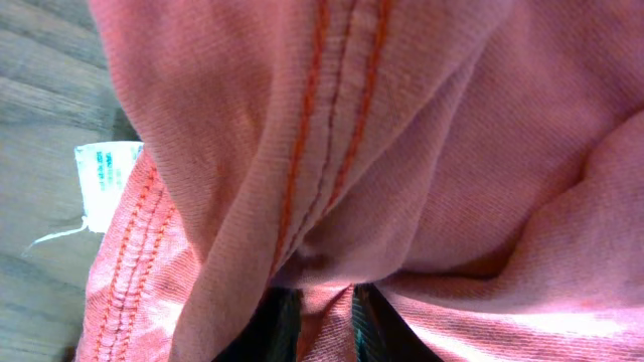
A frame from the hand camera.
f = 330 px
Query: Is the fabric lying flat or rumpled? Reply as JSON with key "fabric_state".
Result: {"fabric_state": "rumpled"}
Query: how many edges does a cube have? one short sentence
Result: A cube has 12 edges.
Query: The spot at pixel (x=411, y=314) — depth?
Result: approximately 0.088 meters
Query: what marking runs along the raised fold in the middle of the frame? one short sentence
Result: Parallel lines of reddish-orange stitching run along it.
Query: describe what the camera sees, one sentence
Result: A close-up of rumpled pinkish-red fabric with stitched seams and a small white tag on a wood-grain surface, with dark gripper tips at the bottom edge.
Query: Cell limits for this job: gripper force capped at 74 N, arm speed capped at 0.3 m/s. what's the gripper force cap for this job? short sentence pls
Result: The gripper force is capped at 74 N.
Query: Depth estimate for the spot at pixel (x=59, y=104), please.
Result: approximately 0.071 meters
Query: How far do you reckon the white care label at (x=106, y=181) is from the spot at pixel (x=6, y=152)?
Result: approximately 0.023 meters
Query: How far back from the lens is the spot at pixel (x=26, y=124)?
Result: approximately 0.074 meters
